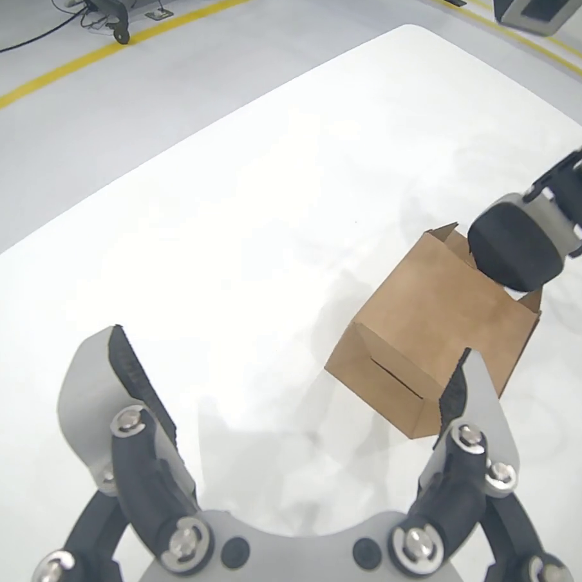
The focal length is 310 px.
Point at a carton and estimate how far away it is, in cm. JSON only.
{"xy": [441, 326], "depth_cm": 16.4}
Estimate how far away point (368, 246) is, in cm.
27.5
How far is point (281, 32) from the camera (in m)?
1.578
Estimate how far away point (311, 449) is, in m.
0.199
